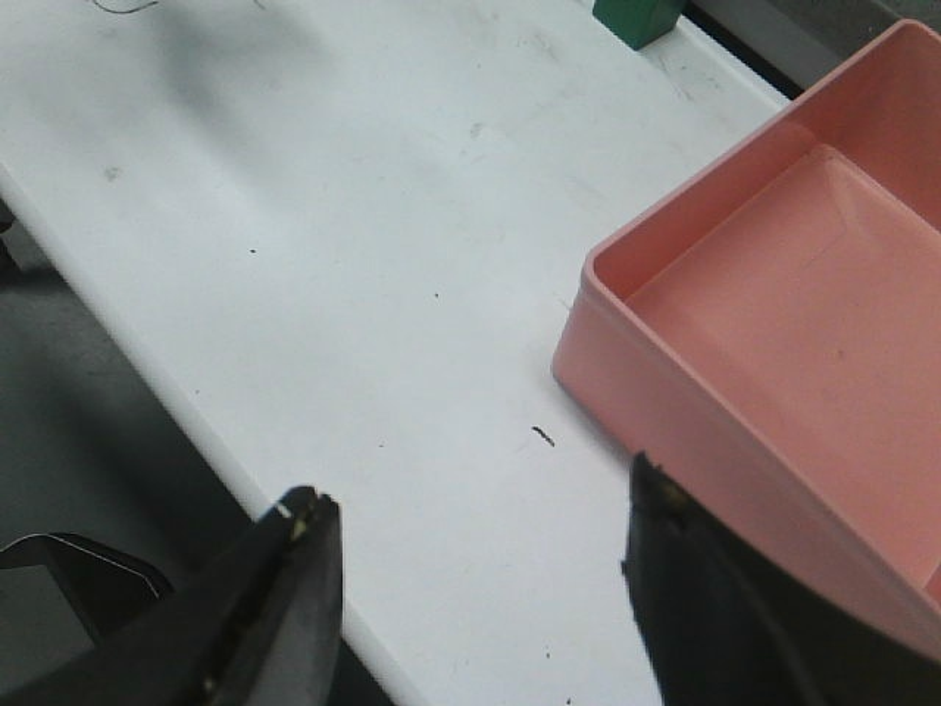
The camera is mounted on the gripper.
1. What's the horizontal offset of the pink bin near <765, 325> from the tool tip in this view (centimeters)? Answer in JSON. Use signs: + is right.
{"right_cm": 17.6}
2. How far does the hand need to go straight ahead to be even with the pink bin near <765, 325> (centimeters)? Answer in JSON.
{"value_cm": 31.9}
